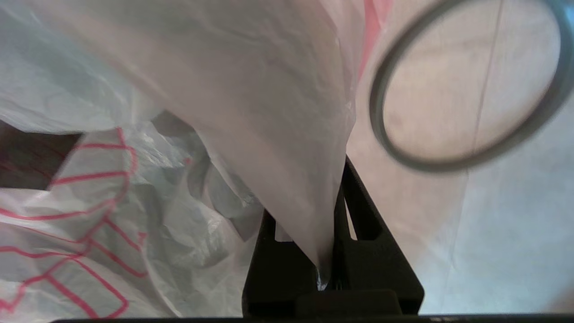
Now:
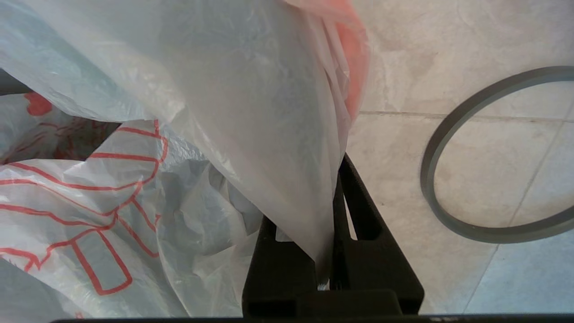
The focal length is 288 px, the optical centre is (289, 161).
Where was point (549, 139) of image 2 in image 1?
[486, 58]
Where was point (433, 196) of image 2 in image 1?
[390, 145]
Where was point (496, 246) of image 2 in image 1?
[465, 173]
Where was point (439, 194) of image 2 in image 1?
[396, 140]
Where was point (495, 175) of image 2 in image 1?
[444, 107]
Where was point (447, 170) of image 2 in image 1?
[397, 115]
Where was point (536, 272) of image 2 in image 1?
[509, 186]
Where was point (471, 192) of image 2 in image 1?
[427, 130]
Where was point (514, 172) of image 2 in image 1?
[462, 99]
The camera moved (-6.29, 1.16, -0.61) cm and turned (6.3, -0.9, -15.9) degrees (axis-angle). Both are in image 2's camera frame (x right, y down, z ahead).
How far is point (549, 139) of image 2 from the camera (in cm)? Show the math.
In image 1: (486, 58)
Lens distortion: small
Corrected for the turn = (486, 58) rotated by (-6.3, 0.9, 15.9) degrees = (504, 148)
Shift in x = 504 − 549 = -45 px
Pixels from centre = 504 − 289 = 215 px
Depth = (focal length × move right − pixels from centre × move ahead) ÷ shift = (288 × (-6.29) − 215 × (-0.61)) ÷ (-45) = (-1811.52 − (-131.15)) ÷ (-45) = -1680.37 ÷ (-45) = 37.3 cm
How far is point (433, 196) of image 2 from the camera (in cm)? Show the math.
In image 1: (390, 145)
Lens distortion: small
Corrected for the turn = (390, 145) rotated by (-6.3, 0.9, 15.9) degrees = (392, 206)
Shift in x = 392 − 433 = -41 px
Pixels from centre = 392 − 289 = 103 px
Depth = (focal length × move right − pixels from centre × move ahead) ÷ shift = (288 × (-6.29) − 103 × (-0.61)) ÷ (-41) = (-1811.52 − (-62.83)) ÷ (-41) = -1748.69 ÷ (-41) = 42.7 cm
